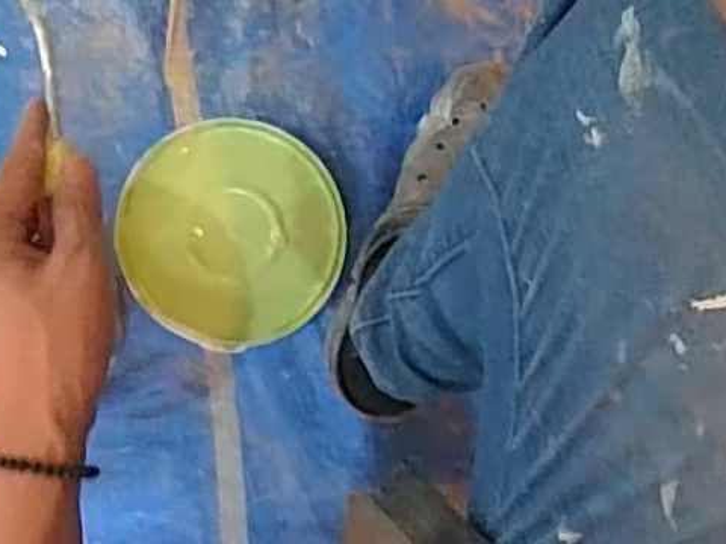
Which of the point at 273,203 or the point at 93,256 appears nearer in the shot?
the point at 93,256

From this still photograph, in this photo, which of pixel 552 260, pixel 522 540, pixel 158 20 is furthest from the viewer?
pixel 158 20

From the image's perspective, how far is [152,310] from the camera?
0.735m

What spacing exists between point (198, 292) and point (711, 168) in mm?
525

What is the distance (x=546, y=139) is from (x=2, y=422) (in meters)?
0.259

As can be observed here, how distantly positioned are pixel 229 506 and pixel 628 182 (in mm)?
568

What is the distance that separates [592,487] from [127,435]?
0.493 metres

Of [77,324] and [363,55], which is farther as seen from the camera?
[363,55]

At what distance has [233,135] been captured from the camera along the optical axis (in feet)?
2.362

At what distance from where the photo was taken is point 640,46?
0.270m

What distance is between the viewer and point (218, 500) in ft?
2.537

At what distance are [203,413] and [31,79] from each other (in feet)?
0.964

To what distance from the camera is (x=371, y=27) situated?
71.8cm

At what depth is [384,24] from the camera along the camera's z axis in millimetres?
716

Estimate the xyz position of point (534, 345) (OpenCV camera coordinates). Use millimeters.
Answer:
(60, 26, 339)

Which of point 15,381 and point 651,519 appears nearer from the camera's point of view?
point 651,519

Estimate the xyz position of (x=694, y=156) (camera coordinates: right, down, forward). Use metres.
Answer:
(0.091, -0.032, 0.268)

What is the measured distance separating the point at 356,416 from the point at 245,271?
0.141 m

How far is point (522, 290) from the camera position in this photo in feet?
1.092

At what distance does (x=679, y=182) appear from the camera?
0.272 meters

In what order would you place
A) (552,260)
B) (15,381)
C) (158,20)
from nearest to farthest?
1. (552,260)
2. (15,381)
3. (158,20)

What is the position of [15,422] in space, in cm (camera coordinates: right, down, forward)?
(-14.9, 6.5, 40.4)

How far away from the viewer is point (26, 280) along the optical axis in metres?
0.410
